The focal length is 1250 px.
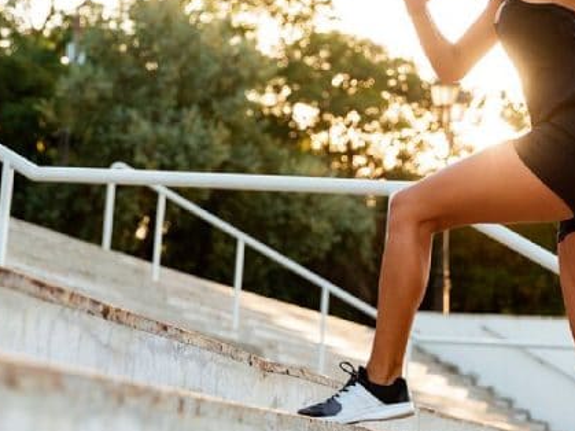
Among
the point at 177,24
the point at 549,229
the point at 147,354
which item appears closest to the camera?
the point at 147,354

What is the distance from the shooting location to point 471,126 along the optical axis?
2700 centimetres

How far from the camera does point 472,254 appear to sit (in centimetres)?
3207

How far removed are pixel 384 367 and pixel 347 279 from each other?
1044 inches

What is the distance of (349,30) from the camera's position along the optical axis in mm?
35029

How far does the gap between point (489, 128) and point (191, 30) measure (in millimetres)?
6092

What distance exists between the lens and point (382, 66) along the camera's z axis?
34476 mm

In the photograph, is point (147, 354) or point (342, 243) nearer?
point (147, 354)

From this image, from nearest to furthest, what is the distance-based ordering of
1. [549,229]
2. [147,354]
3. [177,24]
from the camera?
[147,354] → [177,24] → [549,229]

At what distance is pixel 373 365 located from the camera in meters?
3.35

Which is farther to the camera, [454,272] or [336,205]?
[454,272]

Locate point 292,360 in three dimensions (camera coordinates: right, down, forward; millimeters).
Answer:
(45, 1176, 10113)

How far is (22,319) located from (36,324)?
0.06 meters

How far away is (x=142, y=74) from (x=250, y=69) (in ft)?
7.32

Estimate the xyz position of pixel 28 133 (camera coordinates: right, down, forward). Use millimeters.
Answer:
(-5458, -1718, 26346)

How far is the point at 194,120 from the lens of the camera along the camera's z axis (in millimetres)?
23403

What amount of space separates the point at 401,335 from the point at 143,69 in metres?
21.2

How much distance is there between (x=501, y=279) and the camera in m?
31.0

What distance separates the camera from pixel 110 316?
2.70m

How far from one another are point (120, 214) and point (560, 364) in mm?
9862

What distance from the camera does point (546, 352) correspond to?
47.2 ft

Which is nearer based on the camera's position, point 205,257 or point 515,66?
point 515,66

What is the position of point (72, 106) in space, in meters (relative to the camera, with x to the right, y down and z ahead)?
(-4.05, -2.05, 23.54)
